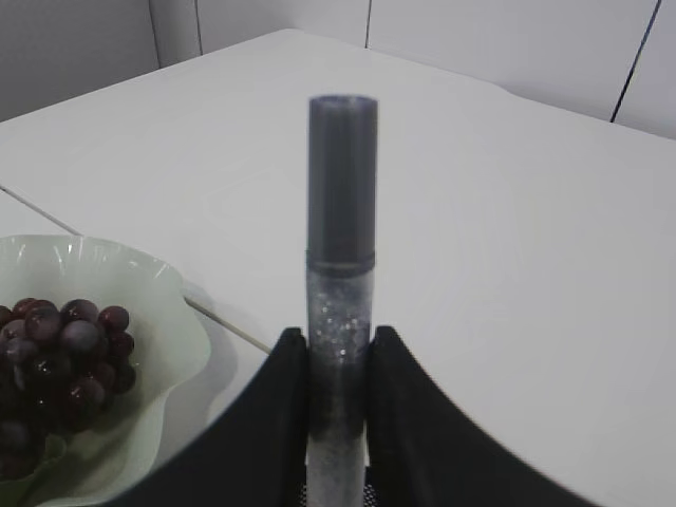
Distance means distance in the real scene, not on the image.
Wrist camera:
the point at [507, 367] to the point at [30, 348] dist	11.4 inches.
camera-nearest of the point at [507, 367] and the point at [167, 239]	The point at [507, 367].
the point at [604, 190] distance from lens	21.6 inches.
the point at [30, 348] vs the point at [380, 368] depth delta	6.7 inches.
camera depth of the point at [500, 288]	16.5 inches.
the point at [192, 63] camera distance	31.3 inches.
